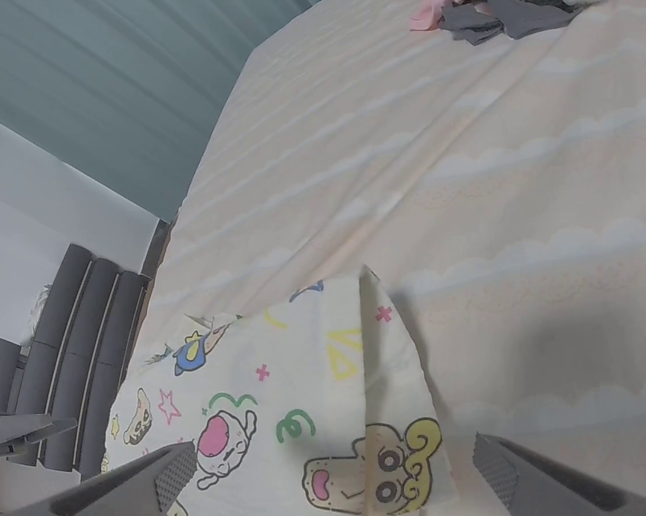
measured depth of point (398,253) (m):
0.185
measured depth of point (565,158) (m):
0.143
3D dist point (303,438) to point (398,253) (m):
0.122
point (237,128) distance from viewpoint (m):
0.566
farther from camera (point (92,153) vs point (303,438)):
point (92,153)
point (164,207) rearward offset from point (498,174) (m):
1.787
